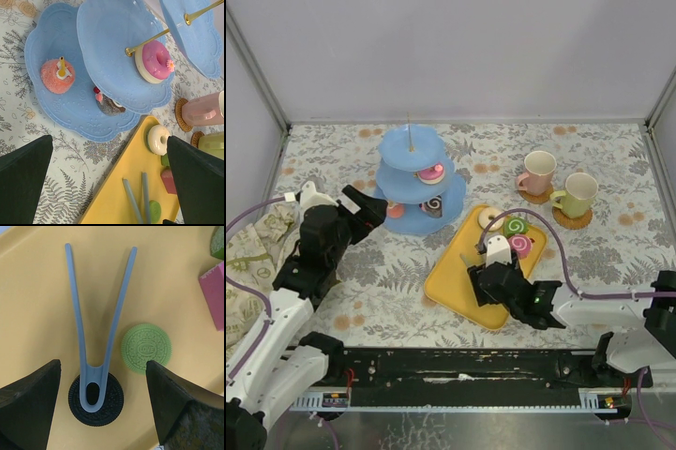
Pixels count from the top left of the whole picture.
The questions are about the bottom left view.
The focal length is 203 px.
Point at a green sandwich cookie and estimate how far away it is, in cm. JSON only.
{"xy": [146, 348], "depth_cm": 17.1}
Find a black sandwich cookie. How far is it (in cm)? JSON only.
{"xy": [113, 402], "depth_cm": 16.5}
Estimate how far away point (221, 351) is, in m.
0.180
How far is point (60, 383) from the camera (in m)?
0.177
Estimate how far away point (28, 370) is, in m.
0.177
